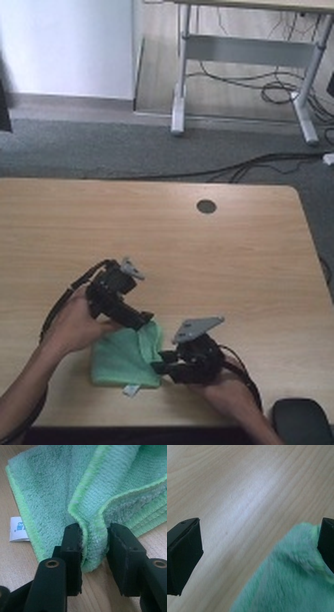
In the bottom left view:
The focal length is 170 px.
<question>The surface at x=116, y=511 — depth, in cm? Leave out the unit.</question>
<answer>9.1</answer>
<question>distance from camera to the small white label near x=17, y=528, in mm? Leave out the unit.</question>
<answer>134</answer>
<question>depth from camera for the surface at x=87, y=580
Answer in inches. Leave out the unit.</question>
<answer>4.3</answer>
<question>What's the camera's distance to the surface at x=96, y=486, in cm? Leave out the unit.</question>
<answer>9.1</answer>
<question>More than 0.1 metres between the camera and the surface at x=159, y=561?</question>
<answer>No.</answer>
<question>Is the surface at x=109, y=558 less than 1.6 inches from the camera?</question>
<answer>No.</answer>
